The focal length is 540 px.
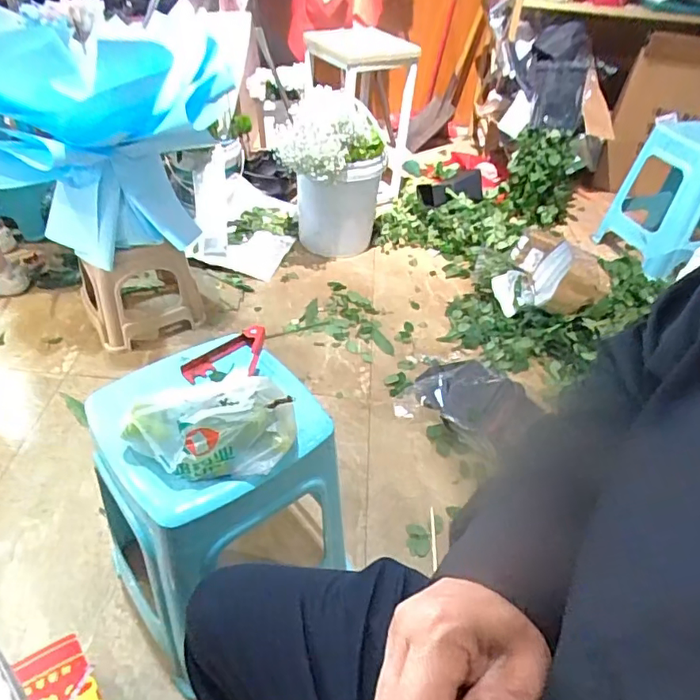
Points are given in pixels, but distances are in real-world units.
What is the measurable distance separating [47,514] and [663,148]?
196.0 centimetres

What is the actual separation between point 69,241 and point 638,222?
1.895 m

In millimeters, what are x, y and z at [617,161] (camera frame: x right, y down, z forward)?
(1059, -749, 2139)

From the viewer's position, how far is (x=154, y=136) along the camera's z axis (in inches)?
43.75

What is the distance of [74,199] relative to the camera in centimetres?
122.0

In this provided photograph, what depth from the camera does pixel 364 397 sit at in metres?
1.371

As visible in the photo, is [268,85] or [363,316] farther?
[268,85]

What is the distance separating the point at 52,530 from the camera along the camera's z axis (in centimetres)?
105.2

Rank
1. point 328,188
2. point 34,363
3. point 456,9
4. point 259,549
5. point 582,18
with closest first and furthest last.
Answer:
1. point 259,549
2. point 34,363
3. point 328,188
4. point 582,18
5. point 456,9

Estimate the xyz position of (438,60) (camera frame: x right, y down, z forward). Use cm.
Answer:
(39.1, -128.3, 239.2)

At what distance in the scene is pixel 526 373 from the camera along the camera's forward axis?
1471mm

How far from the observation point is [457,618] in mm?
251

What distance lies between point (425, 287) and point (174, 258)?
30.42 inches

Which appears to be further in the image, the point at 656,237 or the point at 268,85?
the point at 268,85

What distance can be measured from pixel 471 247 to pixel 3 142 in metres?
1.357

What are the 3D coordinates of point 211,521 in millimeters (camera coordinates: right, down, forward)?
(-171, 212, 668)

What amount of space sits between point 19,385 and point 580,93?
2.014 meters

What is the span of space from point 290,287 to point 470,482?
827mm

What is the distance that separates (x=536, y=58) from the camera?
191.1cm

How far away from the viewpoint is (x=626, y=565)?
233 mm

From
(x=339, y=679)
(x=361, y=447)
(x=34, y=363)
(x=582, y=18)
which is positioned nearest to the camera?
(x=339, y=679)

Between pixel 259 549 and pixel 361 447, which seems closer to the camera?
pixel 259 549

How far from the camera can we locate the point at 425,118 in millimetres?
2403
